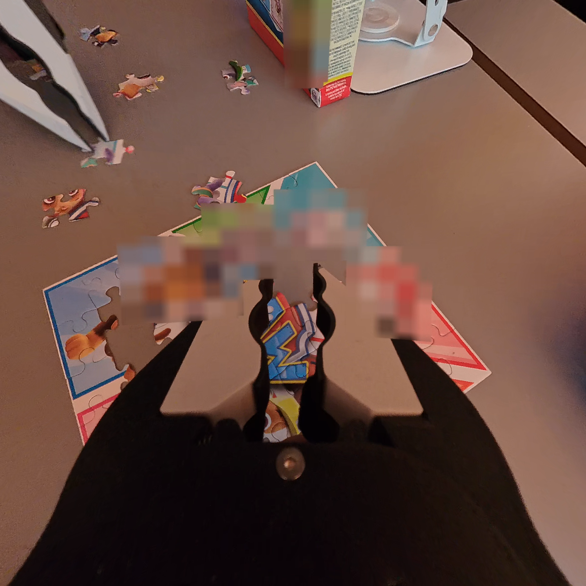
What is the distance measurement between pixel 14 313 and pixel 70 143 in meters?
0.18

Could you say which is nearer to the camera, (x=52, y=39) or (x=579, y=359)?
(x=579, y=359)

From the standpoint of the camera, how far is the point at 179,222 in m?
0.22

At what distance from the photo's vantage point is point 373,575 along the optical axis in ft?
0.12

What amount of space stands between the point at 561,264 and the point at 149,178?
0.38 metres

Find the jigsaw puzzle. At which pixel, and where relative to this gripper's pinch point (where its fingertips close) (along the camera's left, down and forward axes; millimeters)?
(450, 355), offset (-115, 61, 29)

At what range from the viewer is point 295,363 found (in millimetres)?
180

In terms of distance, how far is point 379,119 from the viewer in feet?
0.87

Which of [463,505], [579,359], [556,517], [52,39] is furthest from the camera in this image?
[52,39]

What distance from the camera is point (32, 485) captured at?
0.16 m

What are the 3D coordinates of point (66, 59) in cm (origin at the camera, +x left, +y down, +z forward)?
(19.5, -20.1, 21.2)

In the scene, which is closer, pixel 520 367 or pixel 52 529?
pixel 52 529

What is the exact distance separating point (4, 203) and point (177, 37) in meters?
0.28

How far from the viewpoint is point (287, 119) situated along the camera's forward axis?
266 mm

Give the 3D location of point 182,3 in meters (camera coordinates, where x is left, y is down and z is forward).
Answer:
(0.153, -0.402, 0.341)

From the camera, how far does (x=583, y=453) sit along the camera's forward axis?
15.9 centimetres

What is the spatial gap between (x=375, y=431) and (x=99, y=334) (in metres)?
0.21

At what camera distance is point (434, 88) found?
0.916 feet
